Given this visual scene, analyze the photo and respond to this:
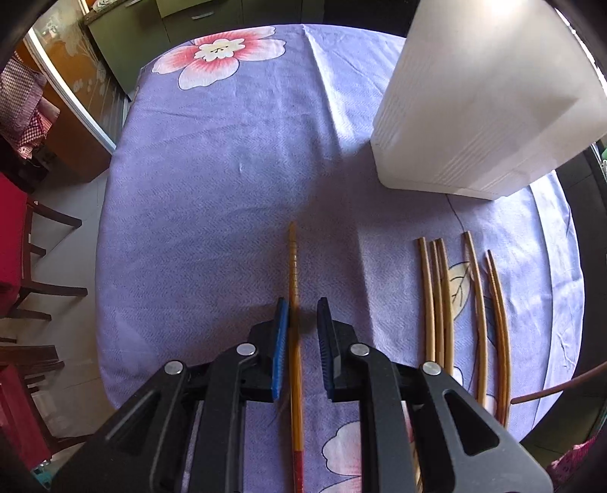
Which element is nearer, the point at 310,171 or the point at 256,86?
the point at 310,171

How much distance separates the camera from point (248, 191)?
0.479 feet

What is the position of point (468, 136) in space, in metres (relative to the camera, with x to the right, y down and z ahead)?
(0.083, -0.055, 0.084)

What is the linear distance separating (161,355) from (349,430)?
0.130 meters

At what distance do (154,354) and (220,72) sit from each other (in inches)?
10.07

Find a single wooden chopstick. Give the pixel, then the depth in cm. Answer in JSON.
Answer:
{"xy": [293, 266], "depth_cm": 13.7}

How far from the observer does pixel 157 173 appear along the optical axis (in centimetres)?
14.7

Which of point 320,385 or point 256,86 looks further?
point 256,86

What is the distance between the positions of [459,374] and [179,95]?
0.340m

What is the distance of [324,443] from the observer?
11.1cm

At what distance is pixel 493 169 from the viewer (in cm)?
10.7

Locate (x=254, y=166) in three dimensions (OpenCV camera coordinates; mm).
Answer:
(-32, -56, 151)

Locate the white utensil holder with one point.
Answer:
[482, 106]

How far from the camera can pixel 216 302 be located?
12.9 cm

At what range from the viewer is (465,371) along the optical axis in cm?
12.5

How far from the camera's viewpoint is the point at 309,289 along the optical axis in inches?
5.27

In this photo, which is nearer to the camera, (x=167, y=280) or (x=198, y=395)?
(x=198, y=395)

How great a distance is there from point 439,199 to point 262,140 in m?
0.140

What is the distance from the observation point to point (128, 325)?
120 mm
